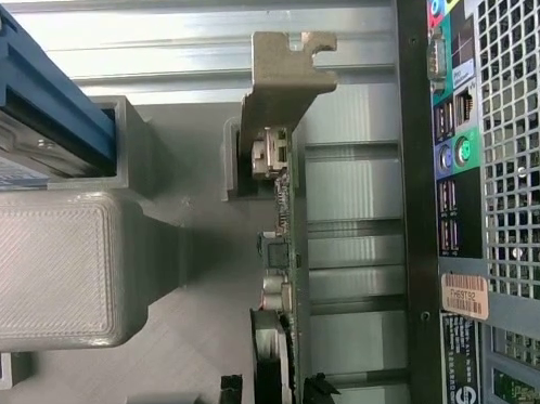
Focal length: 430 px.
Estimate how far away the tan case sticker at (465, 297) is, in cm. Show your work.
Physical size ≈ 1.7 cm
Opposite edges: (465, 275), (465, 315)
Size in pixels = 315 - 275 = 40 px
Distance from the camera = focal length × physical size / size in pixels = 430 × 1.7 / 40 = 18.3 cm
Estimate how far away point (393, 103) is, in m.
0.221
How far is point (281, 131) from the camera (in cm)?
13.5
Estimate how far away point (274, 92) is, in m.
0.098
